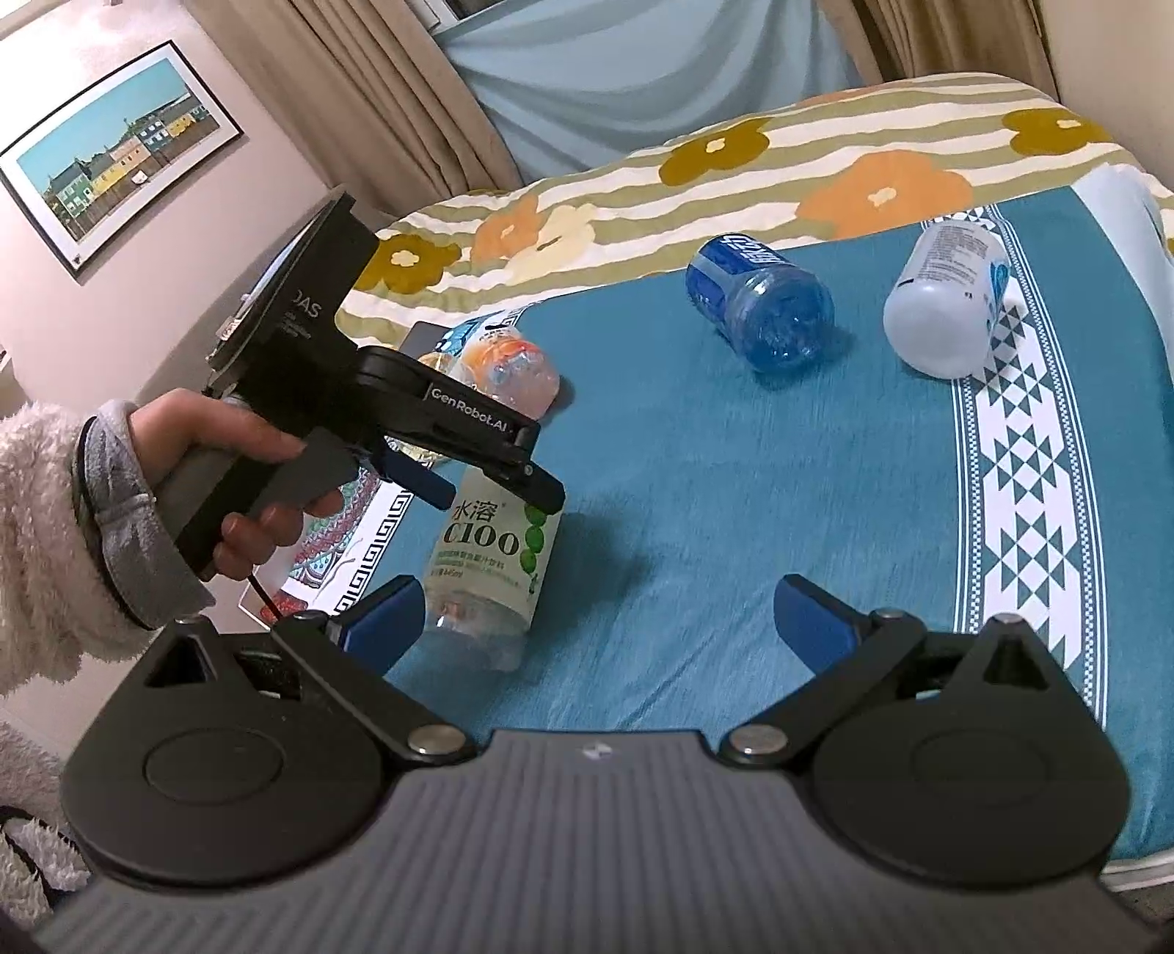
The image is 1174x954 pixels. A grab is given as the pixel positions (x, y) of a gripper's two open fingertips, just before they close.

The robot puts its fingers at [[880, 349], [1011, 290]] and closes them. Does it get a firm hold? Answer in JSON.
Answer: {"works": false, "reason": "slips"}

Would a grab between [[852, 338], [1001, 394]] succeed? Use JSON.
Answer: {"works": false, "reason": "misses"}

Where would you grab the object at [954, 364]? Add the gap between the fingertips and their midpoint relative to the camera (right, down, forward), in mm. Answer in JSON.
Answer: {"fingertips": [[891, 283], [1033, 295]], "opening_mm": 88, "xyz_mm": [202, -90, 243]}

